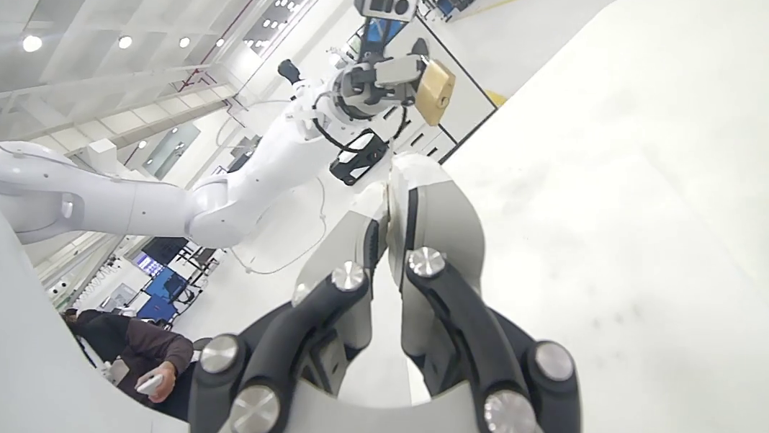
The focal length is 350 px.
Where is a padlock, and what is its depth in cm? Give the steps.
Pixel: (435, 92)
Edge pixels: (424, 119), (444, 66)
Apparent size = sqrt((444 - 424)**2 + (119 - 66)**2) = 57 px
Actual size ~ 4.6 cm
Depth = focal length * actual size / apparent size = 350 * 4.6 / 57 = 28.2 cm
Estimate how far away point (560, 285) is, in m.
0.308
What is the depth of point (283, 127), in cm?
50.8
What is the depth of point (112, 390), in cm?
39.2
